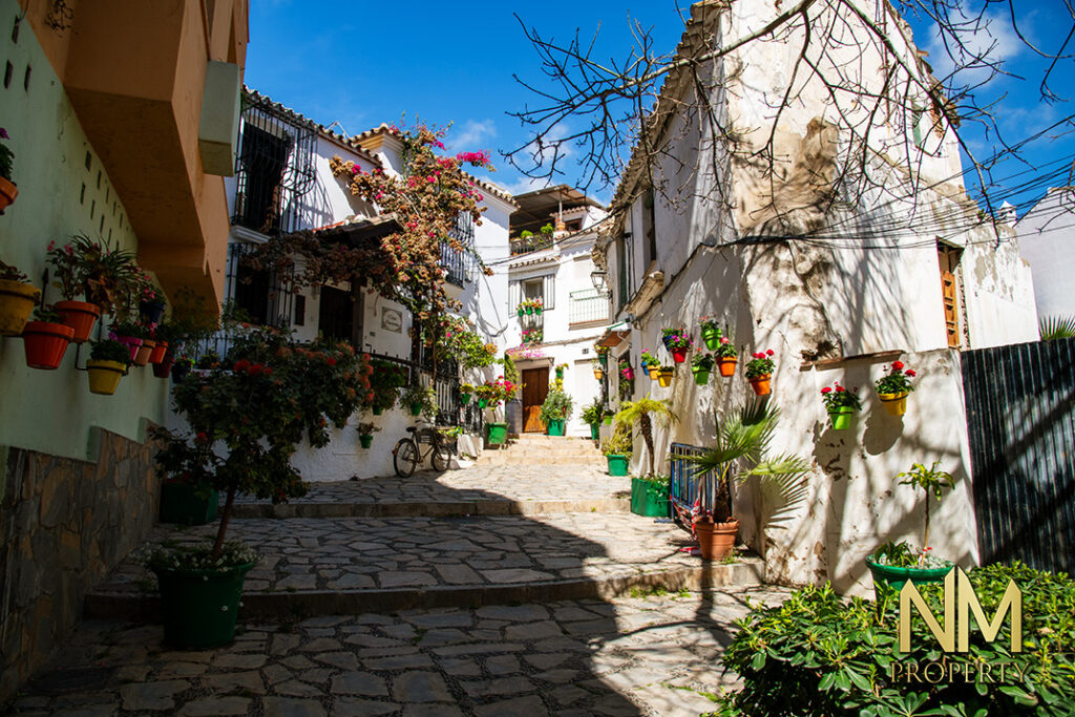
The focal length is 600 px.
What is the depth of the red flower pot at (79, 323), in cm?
306.4
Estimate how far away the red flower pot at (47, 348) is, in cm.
275.9
